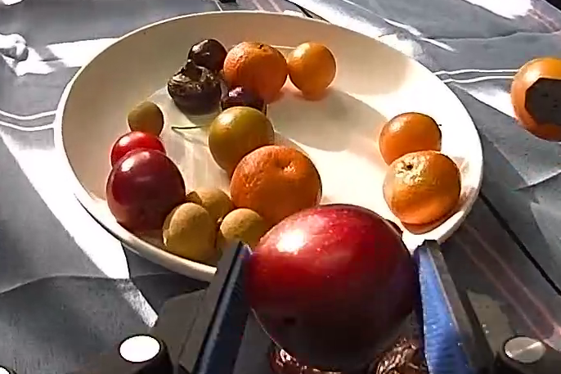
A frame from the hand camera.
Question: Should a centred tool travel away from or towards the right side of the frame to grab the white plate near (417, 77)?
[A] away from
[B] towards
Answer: B

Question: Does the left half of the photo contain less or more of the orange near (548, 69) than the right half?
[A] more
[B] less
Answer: B

